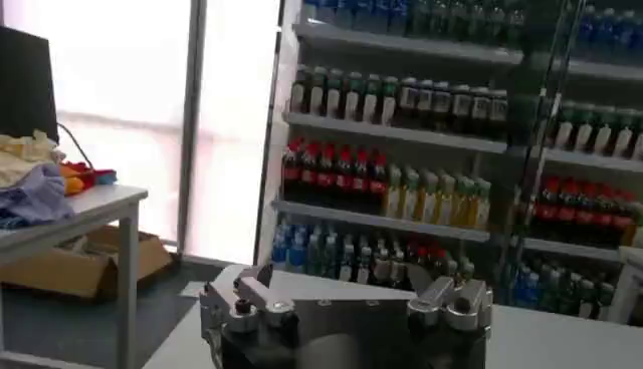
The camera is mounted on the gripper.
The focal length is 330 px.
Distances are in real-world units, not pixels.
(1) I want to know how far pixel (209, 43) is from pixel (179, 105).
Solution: Roughly 40.7 cm in a straight line.
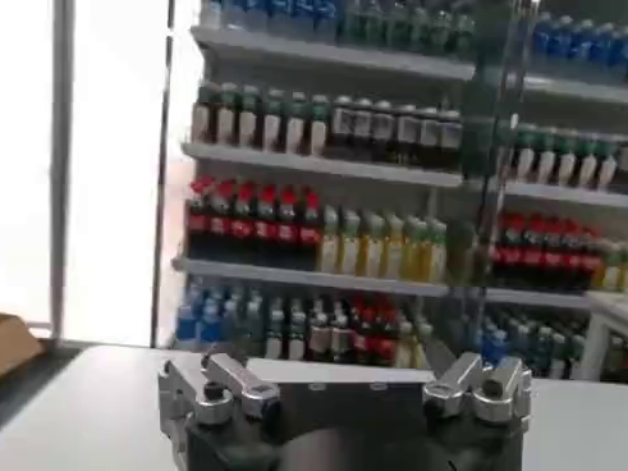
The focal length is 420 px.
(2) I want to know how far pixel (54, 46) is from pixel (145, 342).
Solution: Roughly 135.7 cm in a straight line.
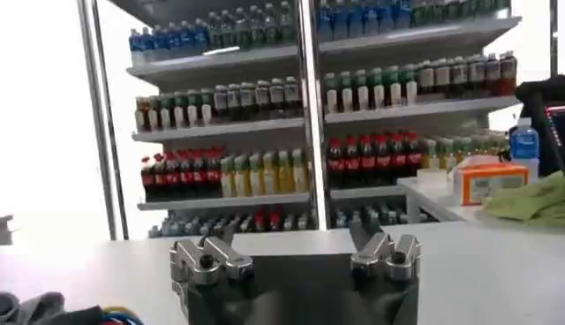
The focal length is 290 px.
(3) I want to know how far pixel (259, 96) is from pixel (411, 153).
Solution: Roughly 76.7 cm in a straight line.
